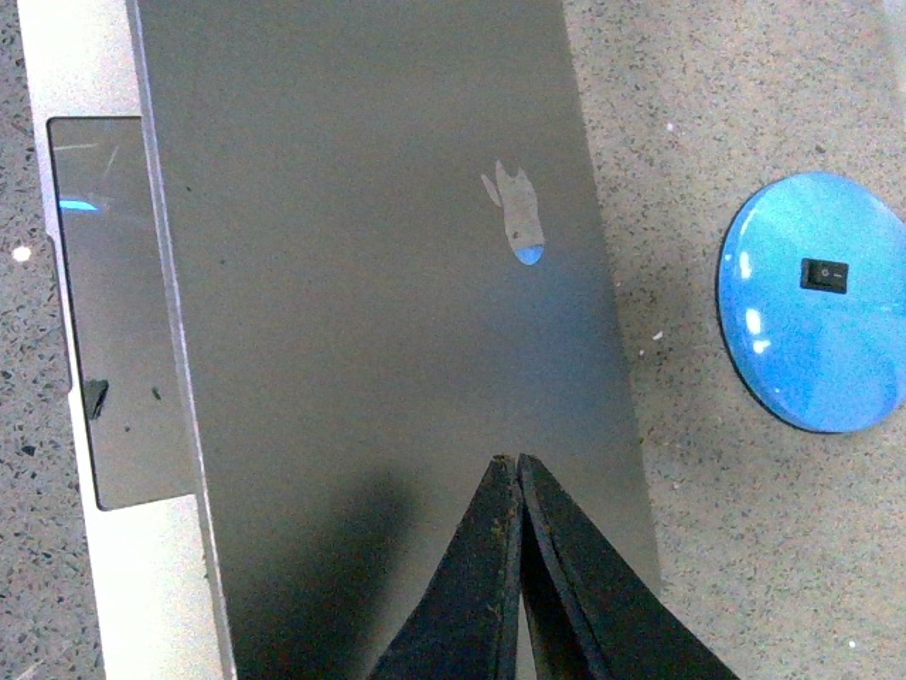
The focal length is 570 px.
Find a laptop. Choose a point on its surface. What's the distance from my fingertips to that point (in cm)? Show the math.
Where the fingertips would meet: pixel (498, 473), depth ~ 10.0 cm
Laptop: pixel (306, 471), depth ~ 9.5 cm
Ahead = object depth - fingertip depth = 9.5 - 10.0 = -0.5 cm
Right of the fingertips ~ -3.3 cm
Down from the fingertips ~ -0.2 cm
Total distance = sqrt(ahead**2 + right**2 + down**2) = sqrt((-0.5)**2 + (-3.3)**2 + (-0.2)**2) = 3.3 cm
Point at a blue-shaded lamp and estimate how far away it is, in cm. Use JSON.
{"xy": [813, 258], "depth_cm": 27.2}
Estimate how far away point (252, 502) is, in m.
0.09
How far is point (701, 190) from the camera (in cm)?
28.7
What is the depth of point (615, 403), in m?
0.24
